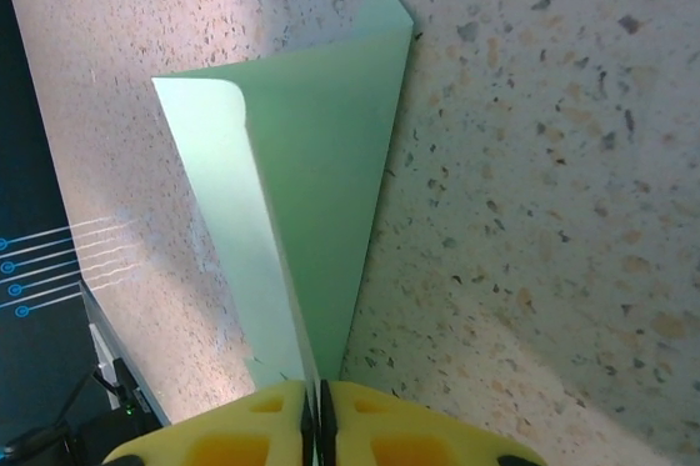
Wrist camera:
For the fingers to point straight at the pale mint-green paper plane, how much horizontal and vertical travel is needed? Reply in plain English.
Shift 0.7 cm left and 4.5 cm up.
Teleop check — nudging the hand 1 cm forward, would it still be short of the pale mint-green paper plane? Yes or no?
Yes.
